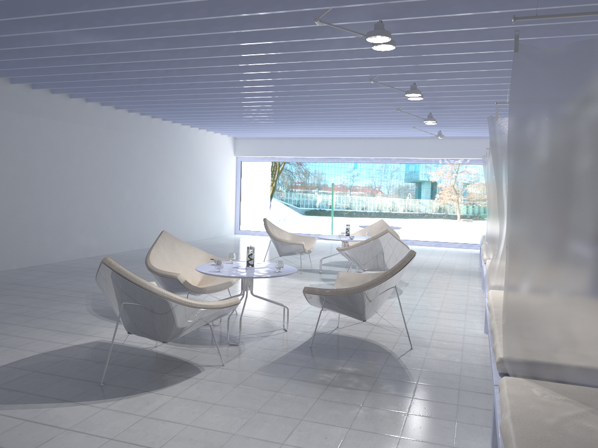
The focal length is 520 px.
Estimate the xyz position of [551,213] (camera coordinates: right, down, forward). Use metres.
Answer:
(1.12, -0.05, 2.29)

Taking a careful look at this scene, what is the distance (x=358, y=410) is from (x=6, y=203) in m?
5.95

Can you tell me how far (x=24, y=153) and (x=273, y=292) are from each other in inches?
158

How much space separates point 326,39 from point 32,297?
153 inches

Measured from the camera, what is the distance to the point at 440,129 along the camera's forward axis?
10.1 metres

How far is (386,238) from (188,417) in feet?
12.9

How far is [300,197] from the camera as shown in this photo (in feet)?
47.5

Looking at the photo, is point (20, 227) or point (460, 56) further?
point (20, 227)

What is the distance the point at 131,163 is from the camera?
925 centimetres

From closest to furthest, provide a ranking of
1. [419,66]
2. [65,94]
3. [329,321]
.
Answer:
[329,321] → [419,66] → [65,94]

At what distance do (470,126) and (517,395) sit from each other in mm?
8285

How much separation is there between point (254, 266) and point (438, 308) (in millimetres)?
2257

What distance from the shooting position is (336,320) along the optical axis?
4738 millimetres

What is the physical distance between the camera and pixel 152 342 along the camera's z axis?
3.91 m

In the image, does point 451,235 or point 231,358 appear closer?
point 231,358

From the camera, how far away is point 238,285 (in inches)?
248

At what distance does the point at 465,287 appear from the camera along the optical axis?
6685 mm

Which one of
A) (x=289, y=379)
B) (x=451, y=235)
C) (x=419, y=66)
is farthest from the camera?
(x=451, y=235)

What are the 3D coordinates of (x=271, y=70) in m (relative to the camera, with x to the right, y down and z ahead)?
(-0.30, -1.67, 5.61)

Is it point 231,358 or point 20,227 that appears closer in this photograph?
point 231,358

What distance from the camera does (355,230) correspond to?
14025mm

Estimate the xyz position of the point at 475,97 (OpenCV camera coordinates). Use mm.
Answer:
(2353, -1697, 6920)

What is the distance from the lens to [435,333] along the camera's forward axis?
14.4ft
